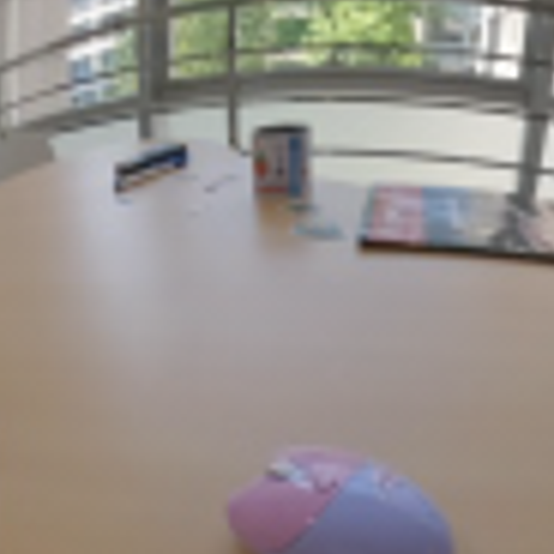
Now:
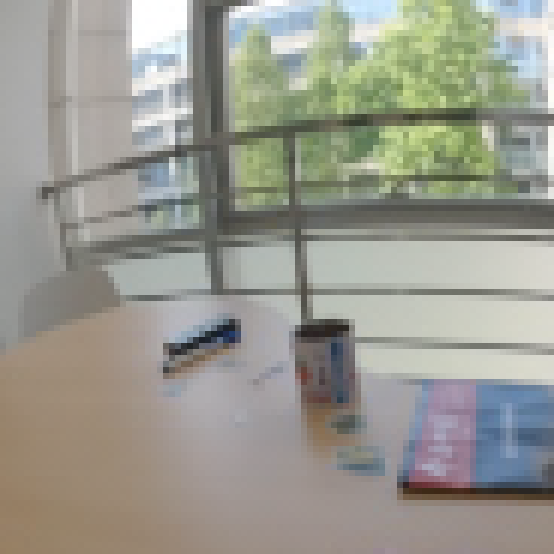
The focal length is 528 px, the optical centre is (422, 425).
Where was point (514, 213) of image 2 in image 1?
[444, 86]
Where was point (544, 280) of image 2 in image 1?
[472, 147]
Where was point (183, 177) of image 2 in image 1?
[119, 53]
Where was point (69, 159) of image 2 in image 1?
[7, 49]
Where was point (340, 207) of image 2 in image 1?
[274, 75]
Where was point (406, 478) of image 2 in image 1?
[364, 238]
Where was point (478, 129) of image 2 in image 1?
[420, 5]
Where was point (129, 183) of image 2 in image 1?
[61, 65]
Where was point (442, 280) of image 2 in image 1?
[371, 143]
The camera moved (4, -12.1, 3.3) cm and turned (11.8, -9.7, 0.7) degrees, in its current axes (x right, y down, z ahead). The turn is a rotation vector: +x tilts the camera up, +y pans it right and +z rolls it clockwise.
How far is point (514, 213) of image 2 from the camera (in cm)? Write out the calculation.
Match in image 1: (444, 86)
Lens distortion: too large to triangulate
Depth ≈ 173.4 cm
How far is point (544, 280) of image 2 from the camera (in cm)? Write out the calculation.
Match in image 1: (472, 147)
Lens distortion: too large to triangulate
Depth ≈ 180.6 cm
